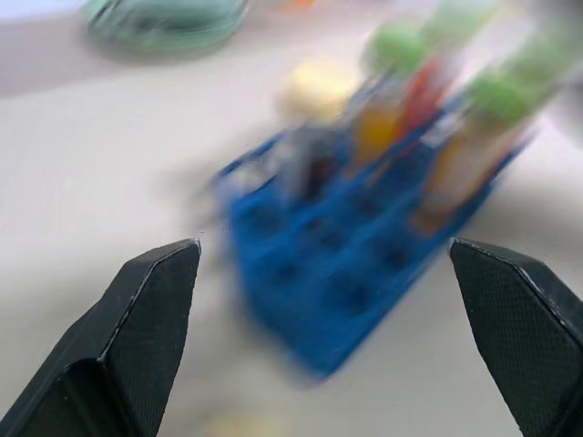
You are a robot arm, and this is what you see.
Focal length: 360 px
1. how far away is the surface at column 495, row 99 from the camera in this shot
A: 33.1 inches
B: 6.9 inches
C: 15.1 inches
B
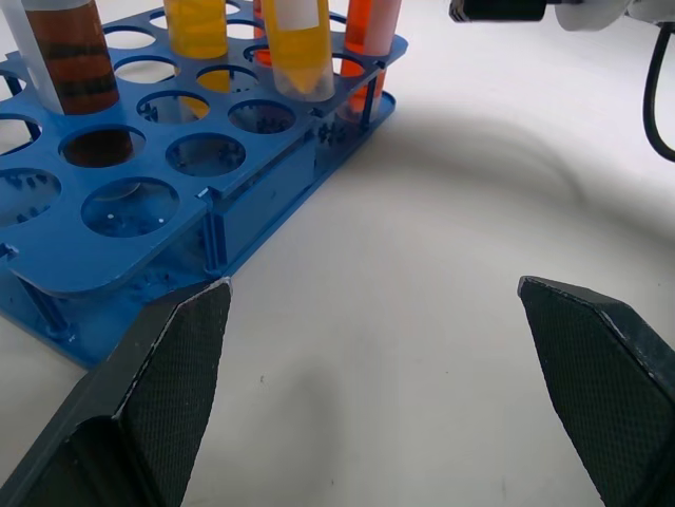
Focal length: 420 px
2. how far away is the surface at column 79, row 149 from the camera in this shot
A: 6.4 inches
B: 3.0 inches
A
